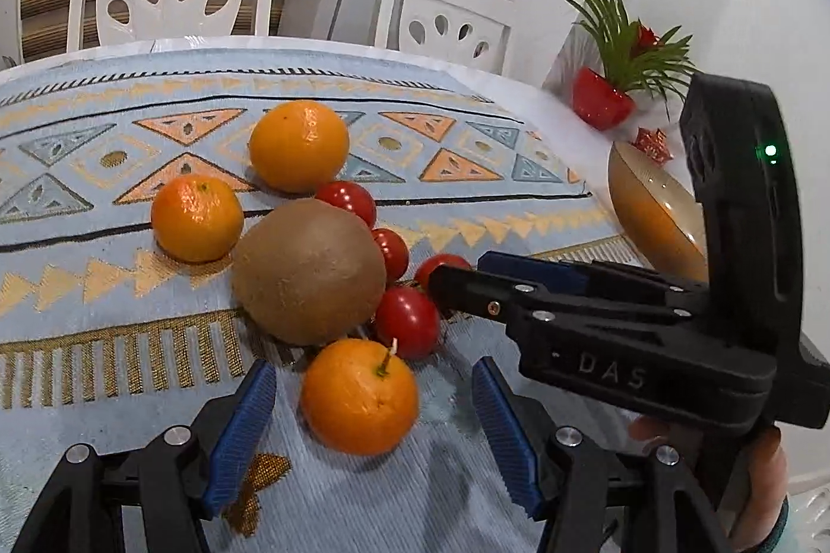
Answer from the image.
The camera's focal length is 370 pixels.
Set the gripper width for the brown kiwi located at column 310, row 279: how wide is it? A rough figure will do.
Looks like 55 mm.
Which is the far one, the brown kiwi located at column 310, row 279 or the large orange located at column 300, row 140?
Looks like the large orange.
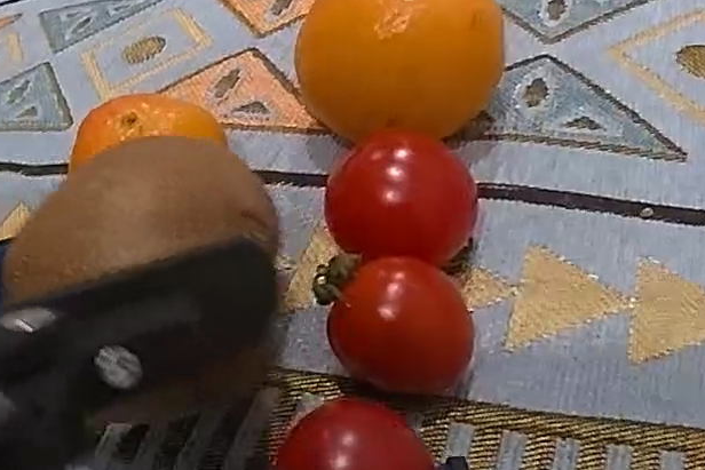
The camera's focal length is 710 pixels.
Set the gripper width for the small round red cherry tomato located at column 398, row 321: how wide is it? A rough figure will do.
Looks like 27 mm.
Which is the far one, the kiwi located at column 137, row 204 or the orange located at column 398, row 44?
Looks like the orange.
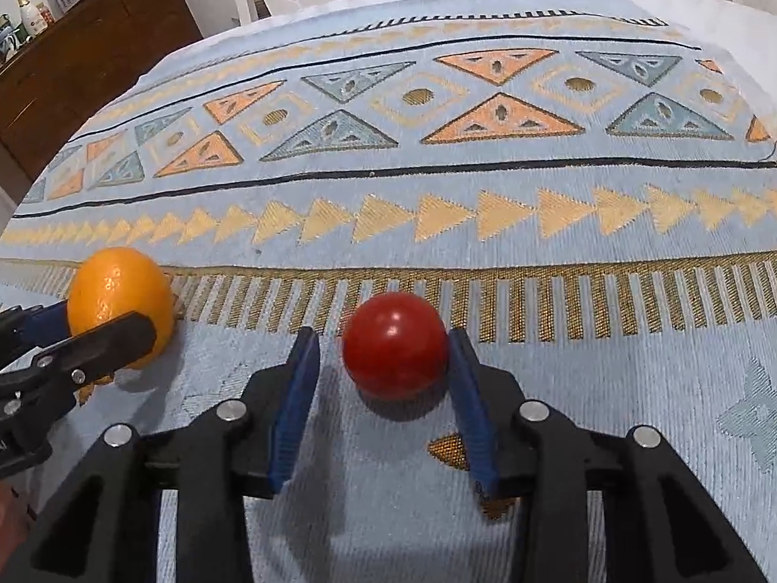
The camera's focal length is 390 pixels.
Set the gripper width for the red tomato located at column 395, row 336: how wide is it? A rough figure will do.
Looks like 31 mm.
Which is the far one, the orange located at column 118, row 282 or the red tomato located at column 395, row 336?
Looks like the orange.
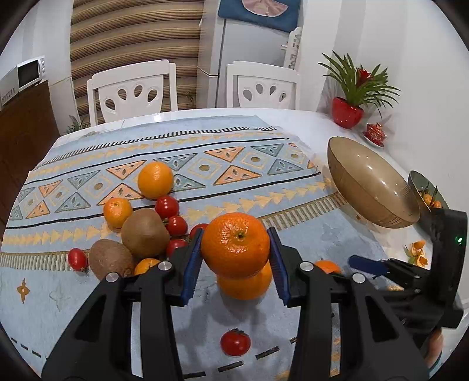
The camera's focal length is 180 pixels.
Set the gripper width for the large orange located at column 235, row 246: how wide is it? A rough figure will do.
Looks like 40 mm.
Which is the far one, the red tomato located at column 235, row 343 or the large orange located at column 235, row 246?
Looks like the red tomato.
